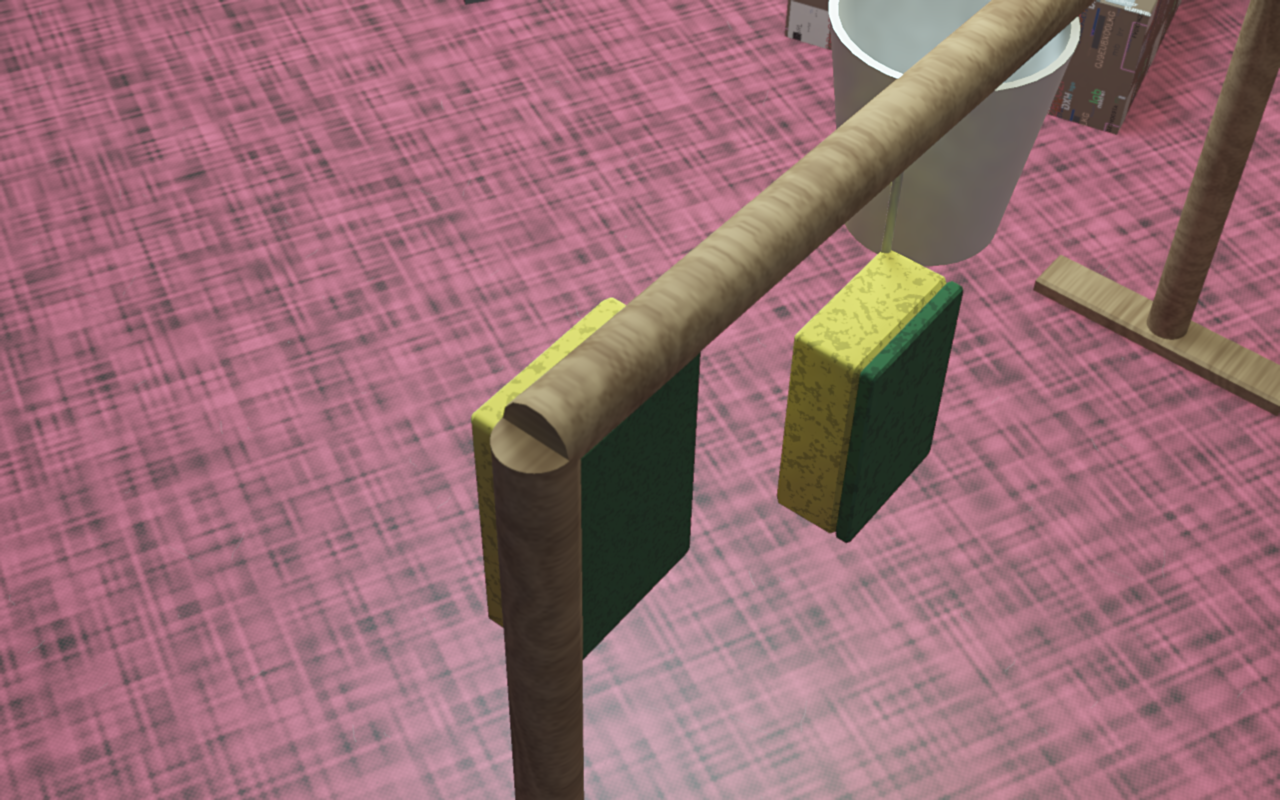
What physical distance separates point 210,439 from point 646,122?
375 mm

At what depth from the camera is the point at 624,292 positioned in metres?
1.057

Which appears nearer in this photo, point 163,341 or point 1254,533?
point 1254,533

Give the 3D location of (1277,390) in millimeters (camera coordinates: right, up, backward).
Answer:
(362, 5, -995)

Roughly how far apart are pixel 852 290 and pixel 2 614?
20.32 inches

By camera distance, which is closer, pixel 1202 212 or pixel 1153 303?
pixel 1202 212

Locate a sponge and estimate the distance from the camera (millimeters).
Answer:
(866, 393), 571 millimeters

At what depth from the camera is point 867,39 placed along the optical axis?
665 millimetres

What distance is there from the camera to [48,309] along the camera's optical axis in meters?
1.039

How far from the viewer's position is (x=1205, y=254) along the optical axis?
972mm

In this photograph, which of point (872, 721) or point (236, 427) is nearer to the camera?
point (872, 721)

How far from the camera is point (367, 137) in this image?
1152 mm

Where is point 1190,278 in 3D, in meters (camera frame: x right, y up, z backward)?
(0.310, 0.068, -0.985)

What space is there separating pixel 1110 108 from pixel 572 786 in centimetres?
73.5

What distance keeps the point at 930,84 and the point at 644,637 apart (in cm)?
40.7

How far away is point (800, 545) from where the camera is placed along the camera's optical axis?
0.929 metres

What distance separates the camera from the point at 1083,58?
3.736 feet

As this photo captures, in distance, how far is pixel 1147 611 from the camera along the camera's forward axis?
903mm
